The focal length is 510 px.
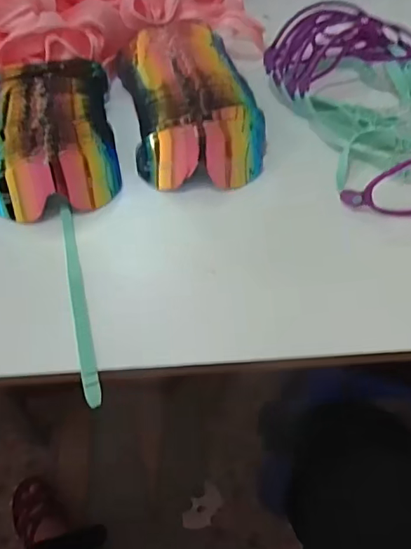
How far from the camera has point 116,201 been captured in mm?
514

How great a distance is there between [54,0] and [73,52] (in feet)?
0.25

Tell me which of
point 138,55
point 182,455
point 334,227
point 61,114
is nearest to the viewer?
point 334,227

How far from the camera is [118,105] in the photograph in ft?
2.01

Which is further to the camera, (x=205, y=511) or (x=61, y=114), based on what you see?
(x=205, y=511)

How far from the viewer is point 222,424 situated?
1152 millimetres

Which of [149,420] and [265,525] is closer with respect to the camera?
[265,525]

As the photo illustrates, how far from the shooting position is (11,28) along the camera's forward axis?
590 millimetres

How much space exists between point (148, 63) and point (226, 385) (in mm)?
769

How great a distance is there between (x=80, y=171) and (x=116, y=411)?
75.2cm

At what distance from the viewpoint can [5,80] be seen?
596mm

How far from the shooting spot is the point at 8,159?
0.51 m

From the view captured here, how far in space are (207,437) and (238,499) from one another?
0.14 metres

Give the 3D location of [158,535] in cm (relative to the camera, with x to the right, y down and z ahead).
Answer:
(-9.1, 50.8, 98.5)

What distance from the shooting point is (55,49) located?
59.1 centimetres

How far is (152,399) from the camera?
1132 millimetres

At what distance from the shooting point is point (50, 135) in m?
0.50

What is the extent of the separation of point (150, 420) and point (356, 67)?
813mm

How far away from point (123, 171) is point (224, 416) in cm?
77.3

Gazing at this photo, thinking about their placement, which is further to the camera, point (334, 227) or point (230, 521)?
point (230, 521)

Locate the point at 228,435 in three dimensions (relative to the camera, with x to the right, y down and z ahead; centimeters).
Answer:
(5.2, 36.0, 114.0)

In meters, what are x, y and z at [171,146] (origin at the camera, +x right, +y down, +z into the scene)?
(-0.036, -0.134, 0.535)

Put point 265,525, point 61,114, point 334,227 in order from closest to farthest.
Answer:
point 334,227 → point 61,114 → point 265,525
